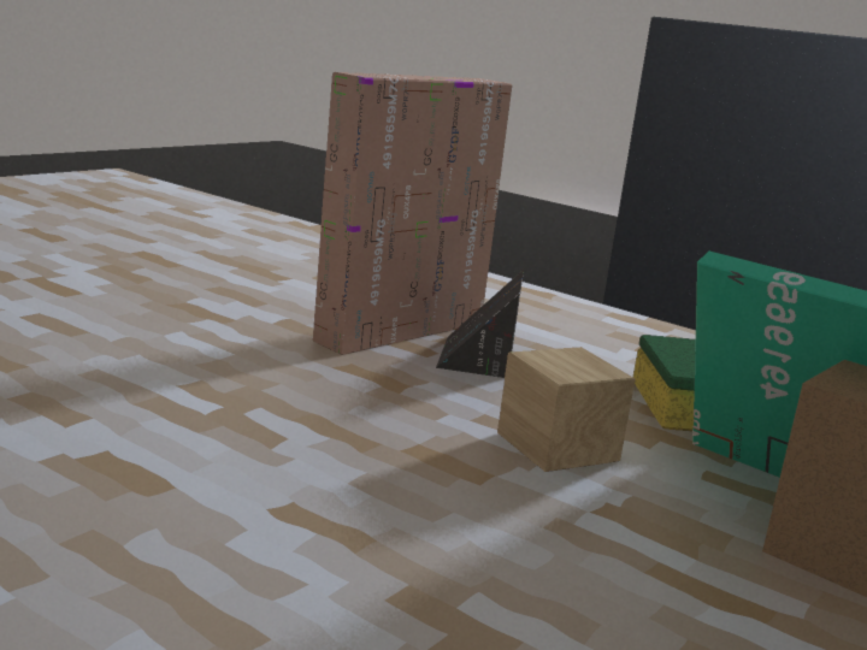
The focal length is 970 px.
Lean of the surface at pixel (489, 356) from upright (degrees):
0
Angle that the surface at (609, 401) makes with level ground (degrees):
90
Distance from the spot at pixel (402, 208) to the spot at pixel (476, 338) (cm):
7.4
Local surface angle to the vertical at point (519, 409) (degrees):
0
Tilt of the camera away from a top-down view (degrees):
72
